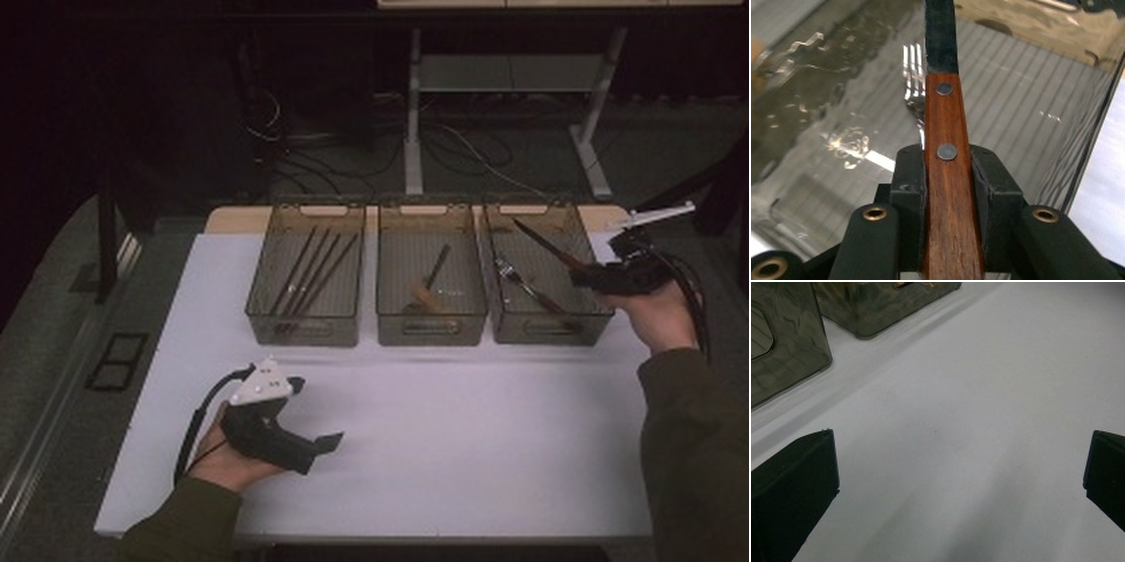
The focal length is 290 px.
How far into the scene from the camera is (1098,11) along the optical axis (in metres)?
0.248

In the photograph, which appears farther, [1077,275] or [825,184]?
[825,184]

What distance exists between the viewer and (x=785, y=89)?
173mm

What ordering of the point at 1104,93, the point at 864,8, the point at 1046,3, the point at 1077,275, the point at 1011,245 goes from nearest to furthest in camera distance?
1. the point at 1077,275
2. the point at 1011,245
3. the point at 1104,93
4. the point at 864,8
5. the point at 1046,3

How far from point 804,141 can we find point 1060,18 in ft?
0.768

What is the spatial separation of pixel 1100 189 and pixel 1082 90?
86mm

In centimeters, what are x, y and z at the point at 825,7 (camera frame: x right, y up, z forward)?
(-7.1, 8.4, 18.0)

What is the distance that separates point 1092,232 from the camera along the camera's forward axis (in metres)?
0.188

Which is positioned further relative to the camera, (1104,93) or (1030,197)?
(1030,197)

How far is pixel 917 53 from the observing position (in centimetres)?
26.1

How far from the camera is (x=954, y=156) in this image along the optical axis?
8.7 cm

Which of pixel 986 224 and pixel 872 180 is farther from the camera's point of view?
pixel 872 180

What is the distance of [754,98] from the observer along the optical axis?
159mm

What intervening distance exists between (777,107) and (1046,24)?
0.230 m

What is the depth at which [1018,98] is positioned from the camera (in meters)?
0.241

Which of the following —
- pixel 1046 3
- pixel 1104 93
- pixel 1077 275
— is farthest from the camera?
pixel 1046 3

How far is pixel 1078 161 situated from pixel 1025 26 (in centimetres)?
17.7

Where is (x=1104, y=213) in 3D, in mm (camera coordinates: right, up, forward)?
(106, -47, 194)

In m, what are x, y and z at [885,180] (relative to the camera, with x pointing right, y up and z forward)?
(-0.037, -0.029, 0.204)

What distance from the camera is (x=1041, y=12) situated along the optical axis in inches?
10.38

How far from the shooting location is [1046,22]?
264mm

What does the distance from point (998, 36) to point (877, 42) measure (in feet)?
0.376

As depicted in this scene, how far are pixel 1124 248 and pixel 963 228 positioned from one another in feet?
0.520
